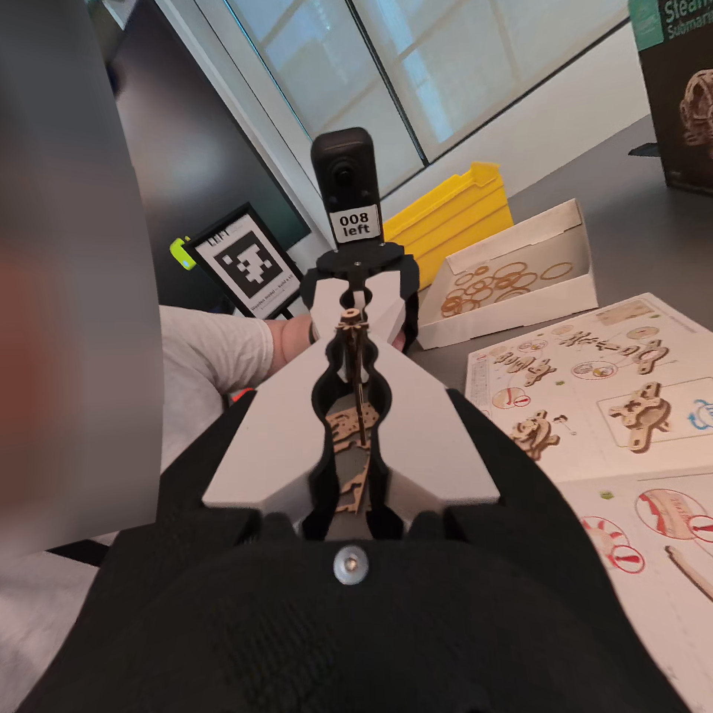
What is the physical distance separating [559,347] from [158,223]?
1.846 m

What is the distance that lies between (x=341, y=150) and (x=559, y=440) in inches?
9.11

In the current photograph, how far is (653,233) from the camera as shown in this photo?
10.92 inches

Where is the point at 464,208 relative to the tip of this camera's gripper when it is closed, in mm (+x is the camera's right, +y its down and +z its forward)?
(156, -199, 274)

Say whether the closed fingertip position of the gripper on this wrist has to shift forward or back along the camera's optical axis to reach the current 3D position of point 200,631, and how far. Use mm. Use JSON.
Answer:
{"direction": "back", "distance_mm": 110}

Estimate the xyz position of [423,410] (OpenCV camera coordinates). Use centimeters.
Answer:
(1.9, 1.6, 8.7)

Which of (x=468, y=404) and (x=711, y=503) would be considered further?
(x=711, y=503)

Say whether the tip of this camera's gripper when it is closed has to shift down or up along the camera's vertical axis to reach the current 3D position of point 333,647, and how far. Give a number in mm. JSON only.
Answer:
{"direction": "down", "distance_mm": 54}

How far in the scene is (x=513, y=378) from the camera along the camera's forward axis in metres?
0.228

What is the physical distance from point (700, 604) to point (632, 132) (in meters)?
0.670

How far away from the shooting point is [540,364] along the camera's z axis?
0.740 feet

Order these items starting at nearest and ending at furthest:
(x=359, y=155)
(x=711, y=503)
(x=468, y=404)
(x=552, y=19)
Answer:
(x=468, y=404)
(x=711, y=503)
(x=359, y=155)
(x=552, y=19)

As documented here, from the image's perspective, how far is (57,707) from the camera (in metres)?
0.040

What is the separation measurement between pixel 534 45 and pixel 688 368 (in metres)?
2.978

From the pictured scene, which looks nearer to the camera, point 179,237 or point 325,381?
point 325,381

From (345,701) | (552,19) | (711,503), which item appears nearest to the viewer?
(345,701)

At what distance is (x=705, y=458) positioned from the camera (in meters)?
0.137

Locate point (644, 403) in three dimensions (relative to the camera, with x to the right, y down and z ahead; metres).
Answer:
(0.152, 0.025, 0.158)

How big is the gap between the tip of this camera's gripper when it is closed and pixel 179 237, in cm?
175.6

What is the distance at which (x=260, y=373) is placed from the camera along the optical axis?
1.566 ft

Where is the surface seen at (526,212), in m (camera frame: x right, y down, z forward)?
(0.280, -0.237, 0.493)

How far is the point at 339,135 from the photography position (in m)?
0.207

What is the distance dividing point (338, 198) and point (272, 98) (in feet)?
9.721

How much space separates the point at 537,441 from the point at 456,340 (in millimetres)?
164

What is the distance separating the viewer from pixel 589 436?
0.165 m

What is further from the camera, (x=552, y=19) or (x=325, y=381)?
(x=552, y=19)

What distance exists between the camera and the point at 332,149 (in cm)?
20.5
